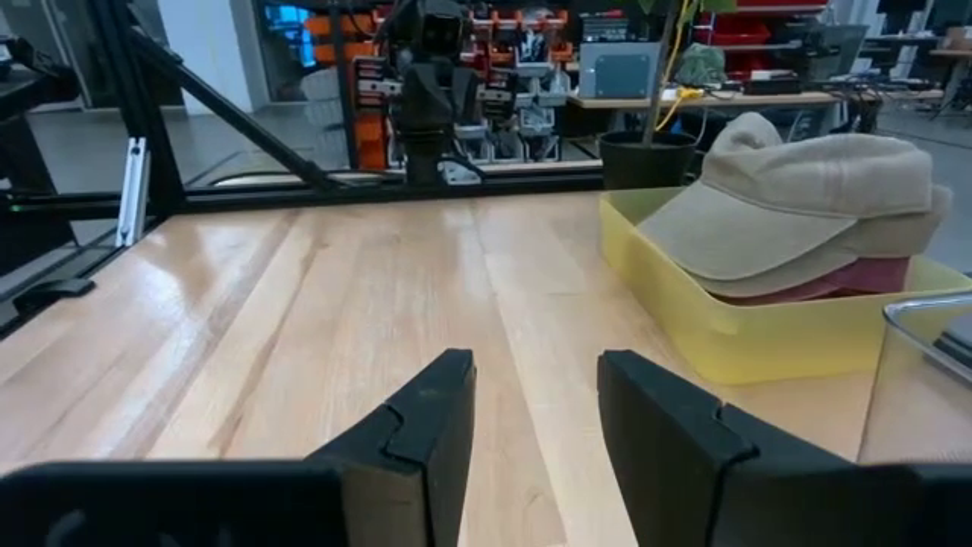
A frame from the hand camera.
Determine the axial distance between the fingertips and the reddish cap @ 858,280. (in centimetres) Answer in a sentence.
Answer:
Depth-wise, along the approach, the reddish cap @ 858,280 lies in front of the fingers by 25.1 cm.
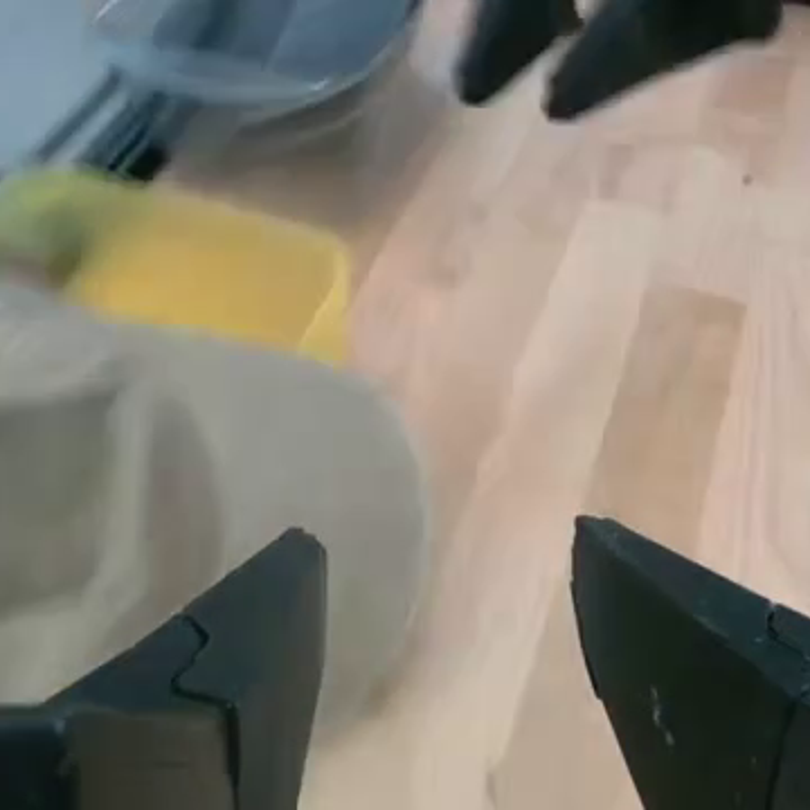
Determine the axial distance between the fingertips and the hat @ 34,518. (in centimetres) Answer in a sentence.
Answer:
Depth-wise, along the approach, the hat @ 34,518 lies in front of the fingers by 7.4 cm.
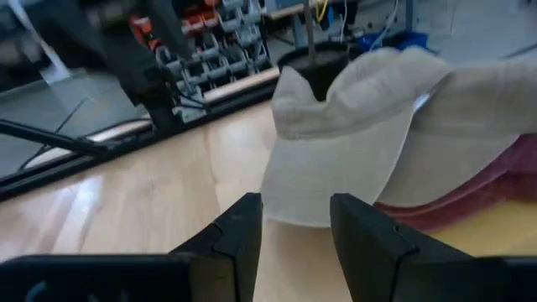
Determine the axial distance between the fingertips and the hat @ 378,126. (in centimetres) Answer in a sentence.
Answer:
Depth-wise, along the approach, the hat @ 378,126 lies in front of the fingers by 13.0 cm.
